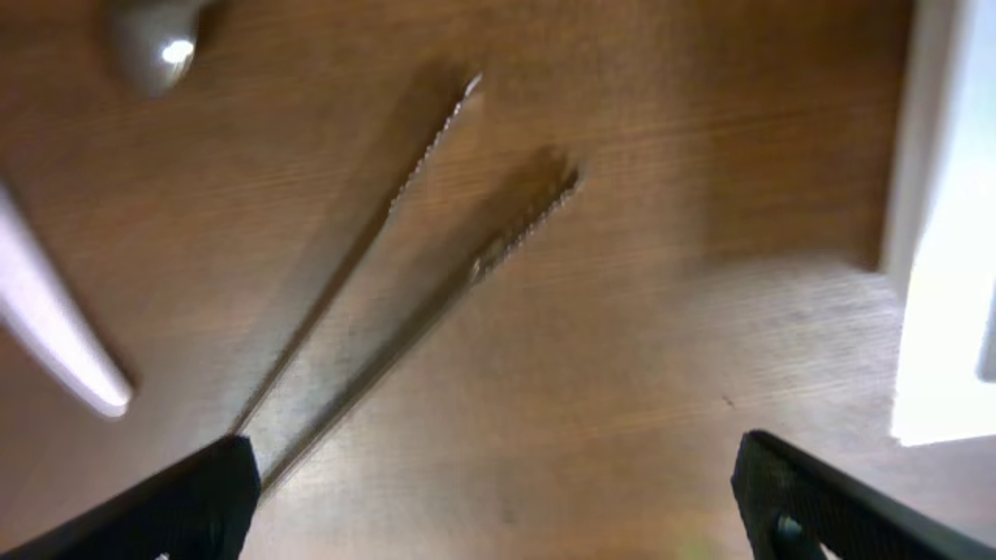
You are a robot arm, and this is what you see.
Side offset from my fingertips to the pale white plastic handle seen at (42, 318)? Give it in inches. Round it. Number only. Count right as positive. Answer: -7
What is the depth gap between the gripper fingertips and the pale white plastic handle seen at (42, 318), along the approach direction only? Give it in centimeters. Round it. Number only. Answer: 9
